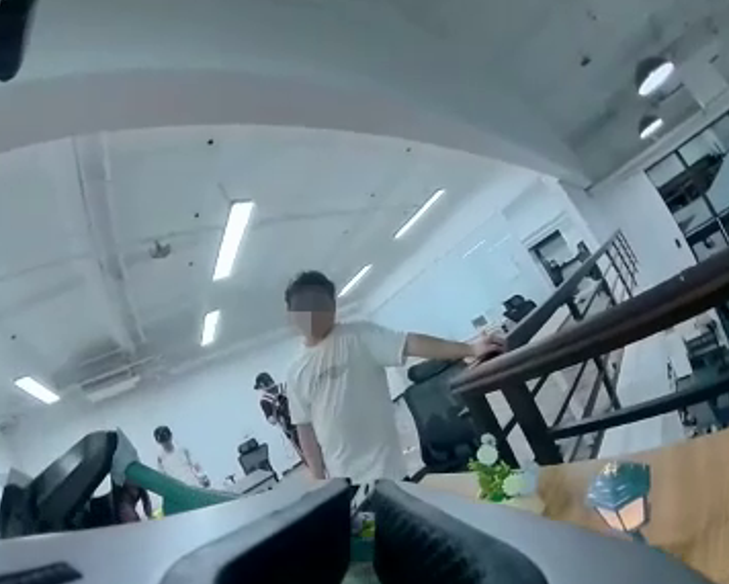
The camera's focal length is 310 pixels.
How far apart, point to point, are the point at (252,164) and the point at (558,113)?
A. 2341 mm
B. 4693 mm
B
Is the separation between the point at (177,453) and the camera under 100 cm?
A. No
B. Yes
A
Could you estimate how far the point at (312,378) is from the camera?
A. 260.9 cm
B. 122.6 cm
B
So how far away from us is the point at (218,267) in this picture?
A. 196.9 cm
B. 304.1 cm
B
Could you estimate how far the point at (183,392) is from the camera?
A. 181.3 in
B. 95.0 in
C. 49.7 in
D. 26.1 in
A
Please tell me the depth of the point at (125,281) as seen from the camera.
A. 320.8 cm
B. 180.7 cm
A
